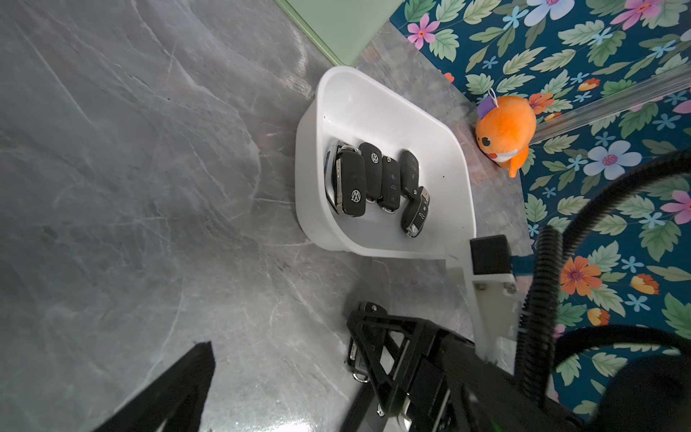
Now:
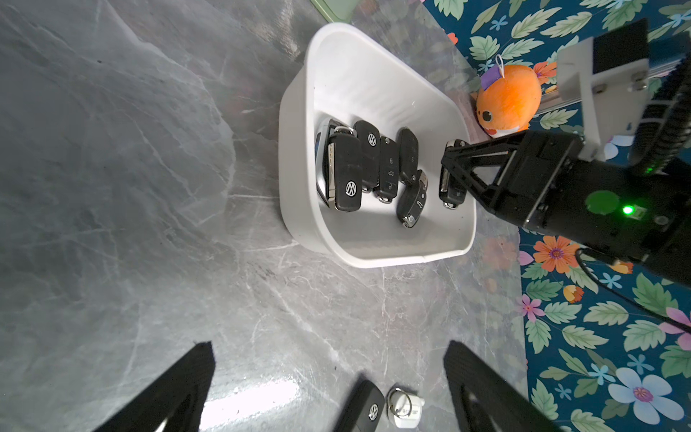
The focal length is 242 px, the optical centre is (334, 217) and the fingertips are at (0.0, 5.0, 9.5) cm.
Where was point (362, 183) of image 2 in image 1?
[366, 193]
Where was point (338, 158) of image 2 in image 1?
[344, 170]
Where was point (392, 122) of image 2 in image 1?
[393, 145]
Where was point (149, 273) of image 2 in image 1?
[191, 254]
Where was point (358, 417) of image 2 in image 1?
[366, 410]
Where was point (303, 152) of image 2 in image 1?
[314, 164]
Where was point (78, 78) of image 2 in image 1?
[154, 110]
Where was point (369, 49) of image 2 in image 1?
[370, 86]
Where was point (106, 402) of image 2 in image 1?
[153, 355]
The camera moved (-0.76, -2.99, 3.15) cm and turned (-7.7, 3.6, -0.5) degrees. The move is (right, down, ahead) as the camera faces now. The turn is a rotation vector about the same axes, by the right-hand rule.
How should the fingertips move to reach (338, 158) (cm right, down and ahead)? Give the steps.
Match in image 1: (344, 170)
Lens distortion: small
With the camera's turn undone = (344, 170) rotated by (7.7, -3.6, 0.5) degrees = (329, 135)
Shift in y = 135 - 158 = -23 px
Pixels from centre = 135 - 217 = -82 px
Depth = (focal length * move down - pixels from centre * move ahead) / shift = (242 * (-2.99) - (-82) * 3.15) / (-23) = (-723.58 - (-258.3)) / (-23) = -465.28 / (-23) = 20.2 cm
Right of the camera ≈ 0.3 cm
Down from the camera ≈ -4.6 cm
Offset = (right, down, depth) - fingertips = (0.3, -4.6, 20.2) - (0.0, 5.0, 9.5) = (0.3, -9.6, 10.7) cm
Between the fingers? no
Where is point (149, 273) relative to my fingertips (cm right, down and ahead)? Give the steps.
Match in image 1: (191, 254)
Lens distortion: small
With the camera's turn undone = (191, 254) rotated by (7.7, -3.6, 0.5) degrees = (171, 221)
Shift in y = 221 - 273 = -52 px
Pixels from centre = 221 - 217 = 4 px
Depth = (focal length * move down - pixels from centre * move ahead) / shift = (242 * (-2.99) - 4 * 3.15) / (-52) = (-723.58 - 12.6) / (-52) = -736.18 / (-52) = 14.2 cm
Right of the camera ≈ -10.9 cm
Down from the camera ≈ 3.1 cm
Offset = (right, down, depth) - fingertips = (-10.9, 3.1, 14.2) - (0.0, 5.0, 9.5) = (-10.9, -1.9, 4.7) cm
Between the fingers? no
